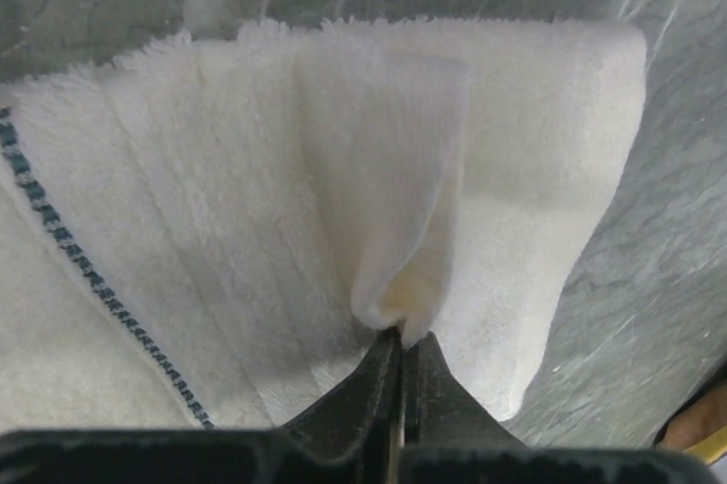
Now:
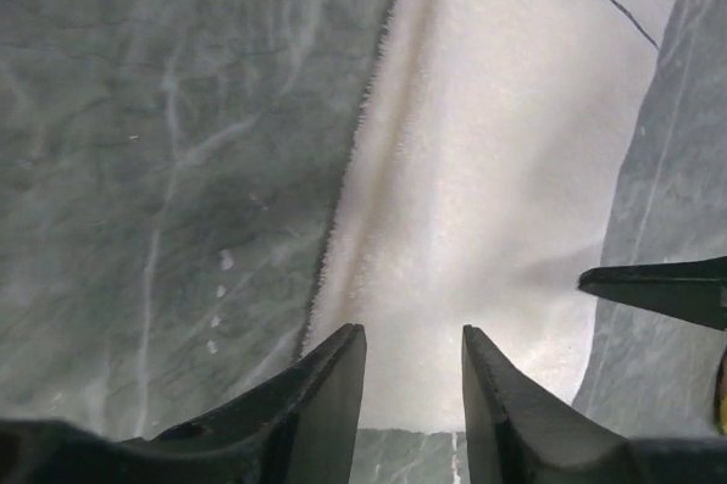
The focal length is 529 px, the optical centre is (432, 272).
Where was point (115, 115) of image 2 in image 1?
out of view
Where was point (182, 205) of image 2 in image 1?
out of view
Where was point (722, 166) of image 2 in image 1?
[718, 217]
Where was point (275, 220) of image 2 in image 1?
out of view
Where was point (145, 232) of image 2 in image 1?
out of view
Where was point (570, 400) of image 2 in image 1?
on the gripper
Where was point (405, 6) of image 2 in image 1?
out of view
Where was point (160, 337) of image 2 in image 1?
out of view
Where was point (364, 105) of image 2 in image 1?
out of view
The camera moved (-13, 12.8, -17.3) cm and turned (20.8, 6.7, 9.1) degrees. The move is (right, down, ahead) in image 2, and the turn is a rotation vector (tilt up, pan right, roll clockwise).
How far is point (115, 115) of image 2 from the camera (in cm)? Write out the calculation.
Match in image 1: out of view, so can't triangulate
Depth by eye: about 14.6 cm
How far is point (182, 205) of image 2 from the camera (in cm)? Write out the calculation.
Match in image 1: out of view, so can't triangulate
Depth by eye: about 16.3 cm
